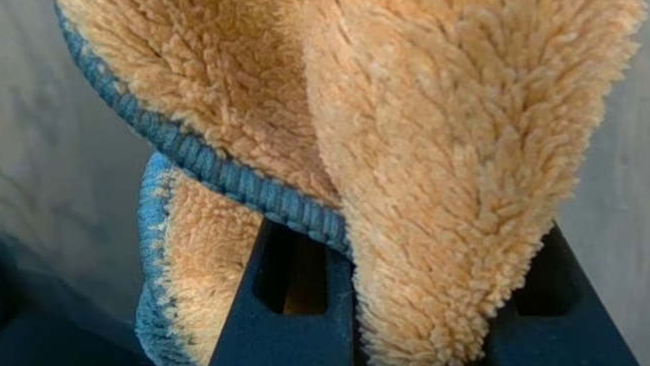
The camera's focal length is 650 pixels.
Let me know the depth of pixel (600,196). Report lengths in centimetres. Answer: 46.6 centimetres
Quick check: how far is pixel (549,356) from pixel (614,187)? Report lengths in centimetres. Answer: 42.9 centimetres
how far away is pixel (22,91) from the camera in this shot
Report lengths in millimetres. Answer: 452 millimetres
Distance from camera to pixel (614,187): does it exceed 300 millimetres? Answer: Yes
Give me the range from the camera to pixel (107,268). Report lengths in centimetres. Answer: 52.2 centimetres
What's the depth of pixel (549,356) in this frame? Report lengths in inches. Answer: 3.0 inches
